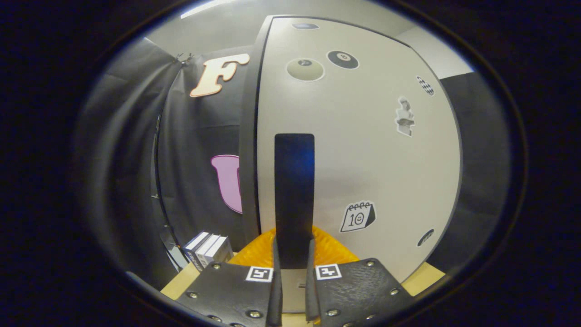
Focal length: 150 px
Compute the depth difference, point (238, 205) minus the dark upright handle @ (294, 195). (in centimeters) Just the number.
44.5
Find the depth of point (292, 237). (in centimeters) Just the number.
11.0
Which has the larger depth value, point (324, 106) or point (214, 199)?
point (214, 199)
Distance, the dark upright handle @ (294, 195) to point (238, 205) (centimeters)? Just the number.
51.7
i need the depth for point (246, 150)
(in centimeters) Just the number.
13.4
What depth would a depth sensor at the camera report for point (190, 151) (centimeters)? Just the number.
47.0
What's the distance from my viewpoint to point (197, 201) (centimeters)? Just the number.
50.4
